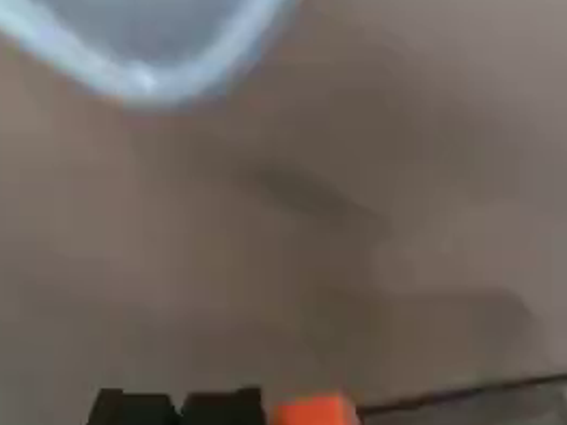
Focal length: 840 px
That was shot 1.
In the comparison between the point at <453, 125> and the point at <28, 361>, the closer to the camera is the point at <453, 125>.
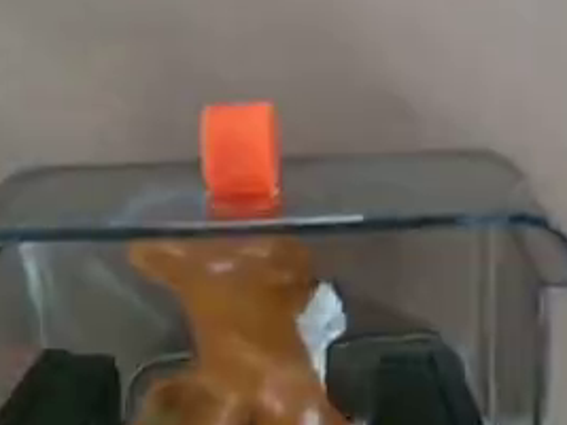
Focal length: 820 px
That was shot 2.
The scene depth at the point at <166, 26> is 28.1 centimeters.
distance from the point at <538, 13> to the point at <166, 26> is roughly 12.7 centimeters
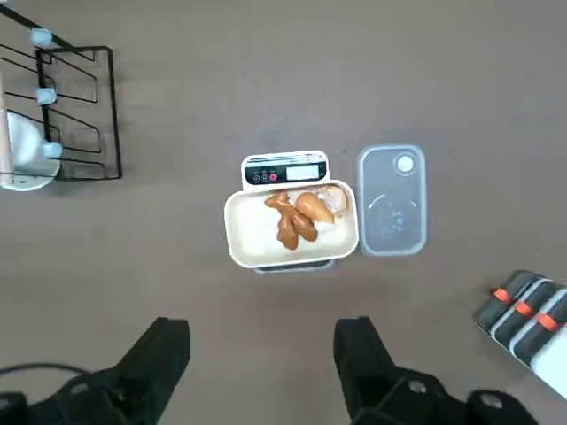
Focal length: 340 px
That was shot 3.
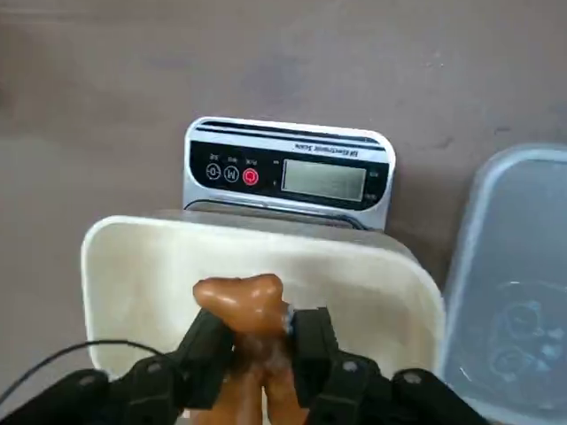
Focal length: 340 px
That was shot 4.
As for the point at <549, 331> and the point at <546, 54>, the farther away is the point at <549, 331>.
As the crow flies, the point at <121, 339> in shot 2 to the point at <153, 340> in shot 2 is 1.3 centimeters.
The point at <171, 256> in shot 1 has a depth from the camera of 23.7 centimeters.
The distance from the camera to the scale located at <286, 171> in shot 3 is 58.3 centimeters.
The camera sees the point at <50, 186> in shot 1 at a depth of 22.8 centimeters.
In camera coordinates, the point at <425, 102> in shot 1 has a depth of 21.7 centimeters.
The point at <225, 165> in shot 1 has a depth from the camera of 22.5 centimeters.
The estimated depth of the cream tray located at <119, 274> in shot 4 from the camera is 22.0 centimeters.
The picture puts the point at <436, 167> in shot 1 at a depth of 22.4 centimeters.
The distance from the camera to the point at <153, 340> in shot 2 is 33.4 centimeters.
